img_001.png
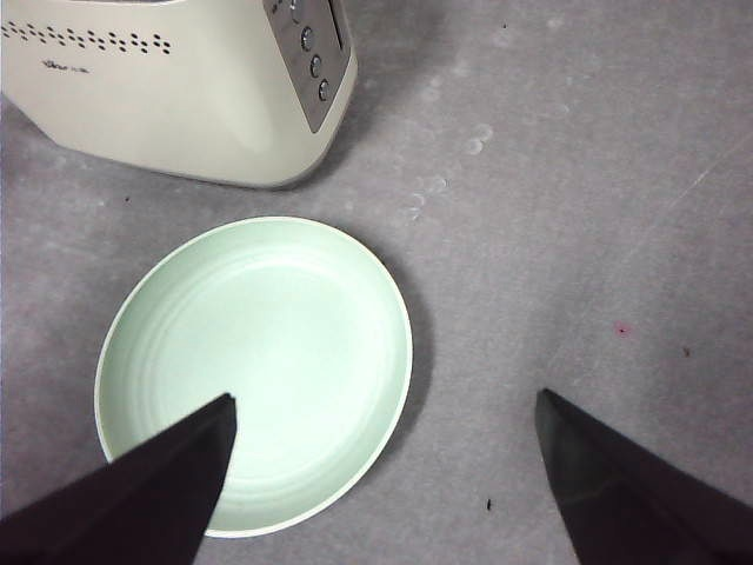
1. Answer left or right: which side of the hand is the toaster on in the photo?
left
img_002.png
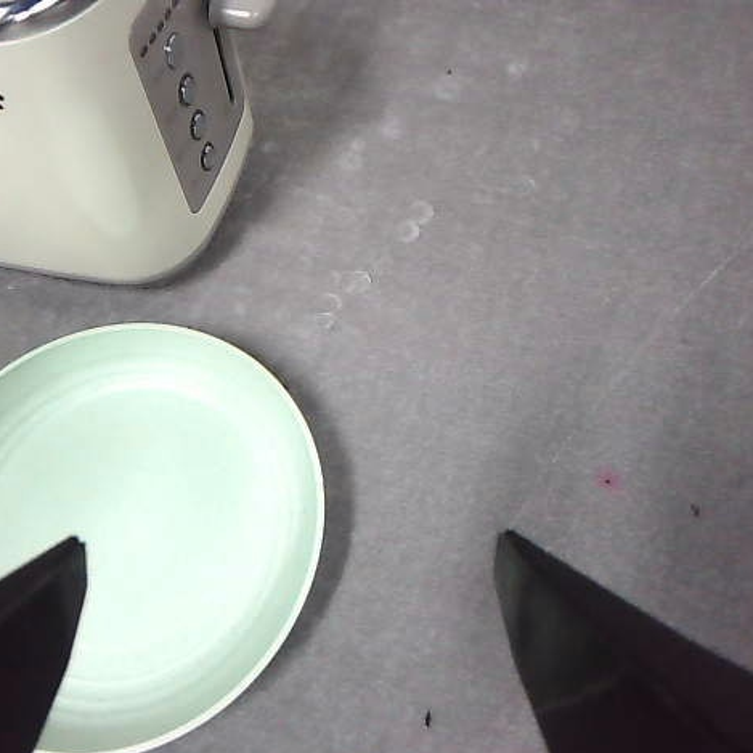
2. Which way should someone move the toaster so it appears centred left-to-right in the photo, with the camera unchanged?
right
